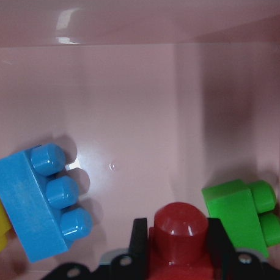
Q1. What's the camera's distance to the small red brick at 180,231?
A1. 12.6 cm

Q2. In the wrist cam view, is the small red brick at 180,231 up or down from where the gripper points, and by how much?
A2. up: 1.8 cm

